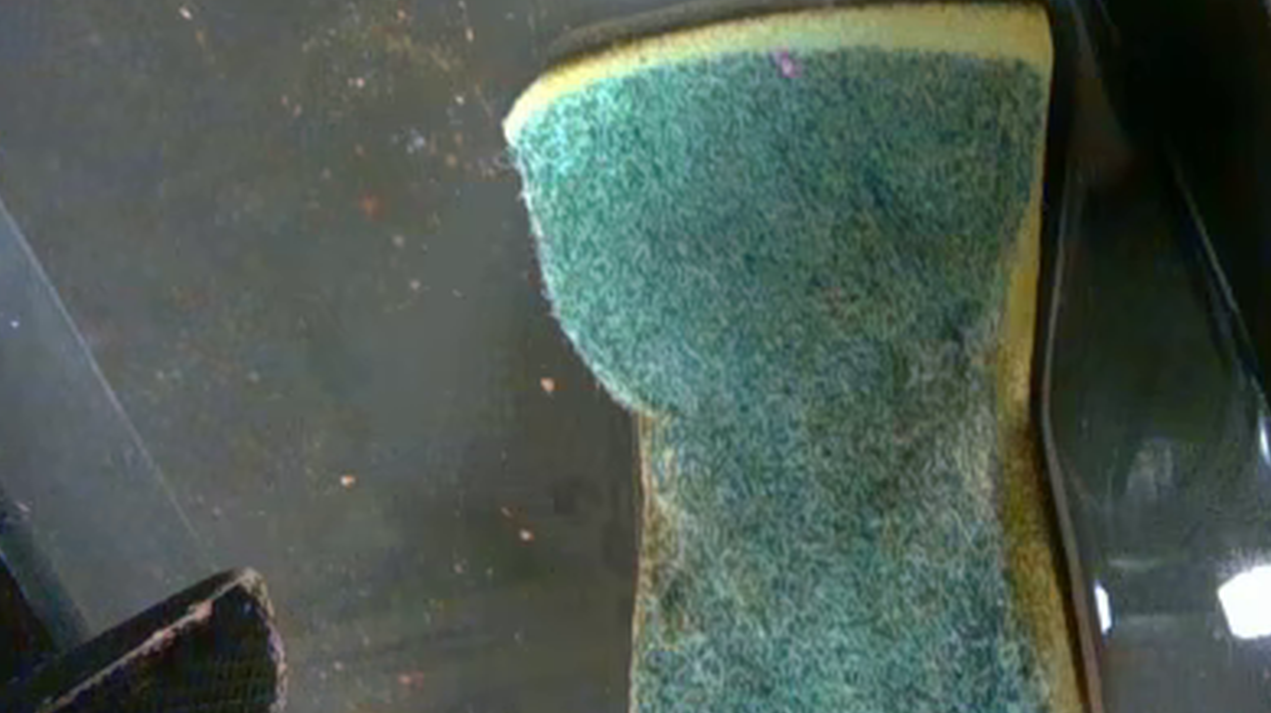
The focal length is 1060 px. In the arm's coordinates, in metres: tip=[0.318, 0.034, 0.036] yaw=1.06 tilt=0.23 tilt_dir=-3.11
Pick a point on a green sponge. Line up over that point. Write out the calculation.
Green sponge: at (839, 411)
Where the gripper would land: (795, 544)
Gap right in the image ≈ 0.004 m
Gap up in the image ≈ 0.015 m
Image right, in the arm's axes = (cos(yaw), sin(yaw)) = (cos(1.06), sin(1.06)) = (0.489, 0.872)
Image up, in the arm's axes = (-sin(yaw), cos(yaw)) = (-0.872, 0.489)
Move = gap right × image right + gap up × image up = 0.004 × (0.489, 0.872) + 0.015 × (-0.872, 0.489) = (-0.011, 0.011) m
Goal = tip + move = (0.318, 0.034) + (-0.011, 0.011) = (0.307, 0.045) m
Distance to move = √((-0.011)² + 0.011²) = 0.016 m
Already lined up (within 0.02 m)? 0.016 < 0.02, so yes
